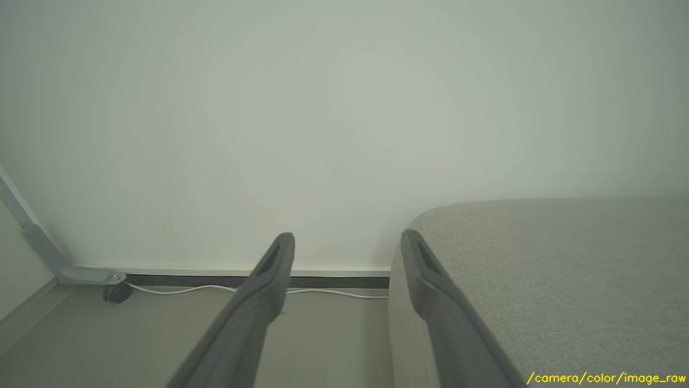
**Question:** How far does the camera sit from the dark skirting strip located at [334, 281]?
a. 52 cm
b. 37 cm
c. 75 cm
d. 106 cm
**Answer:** c

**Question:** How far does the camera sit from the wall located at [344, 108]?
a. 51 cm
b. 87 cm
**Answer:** a

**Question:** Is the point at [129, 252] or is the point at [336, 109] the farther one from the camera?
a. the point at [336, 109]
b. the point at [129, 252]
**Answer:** b

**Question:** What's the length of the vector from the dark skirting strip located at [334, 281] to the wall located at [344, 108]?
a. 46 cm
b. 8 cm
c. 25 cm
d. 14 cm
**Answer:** a

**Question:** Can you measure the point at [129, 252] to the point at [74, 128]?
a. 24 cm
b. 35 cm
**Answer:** b

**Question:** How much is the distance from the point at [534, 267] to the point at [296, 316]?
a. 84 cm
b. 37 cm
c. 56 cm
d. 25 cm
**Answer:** c

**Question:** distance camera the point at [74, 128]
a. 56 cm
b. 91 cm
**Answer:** a

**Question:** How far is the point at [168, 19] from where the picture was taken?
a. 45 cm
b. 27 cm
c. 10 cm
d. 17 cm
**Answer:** a

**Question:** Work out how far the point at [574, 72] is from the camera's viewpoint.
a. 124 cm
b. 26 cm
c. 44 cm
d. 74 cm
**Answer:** c

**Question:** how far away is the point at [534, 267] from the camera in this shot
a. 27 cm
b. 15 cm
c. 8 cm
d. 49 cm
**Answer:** a

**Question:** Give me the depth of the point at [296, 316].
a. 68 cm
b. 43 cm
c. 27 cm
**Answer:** a

